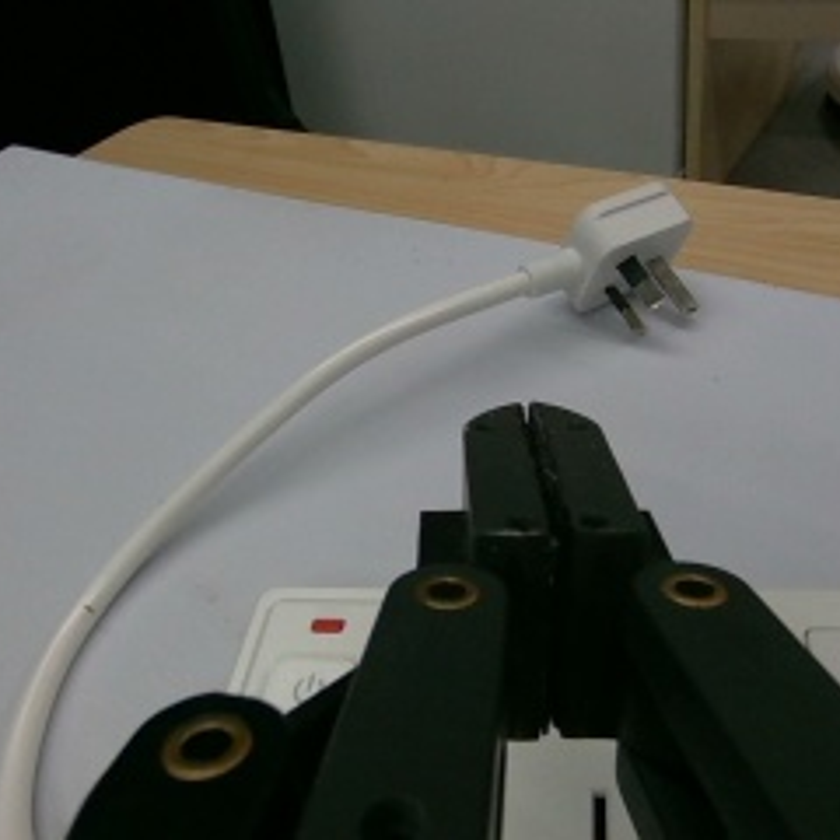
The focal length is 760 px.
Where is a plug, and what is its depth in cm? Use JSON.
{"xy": [614, 264], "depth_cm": 22.5}
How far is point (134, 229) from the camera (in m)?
0.355
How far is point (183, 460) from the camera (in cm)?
23.1
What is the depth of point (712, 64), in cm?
126.7
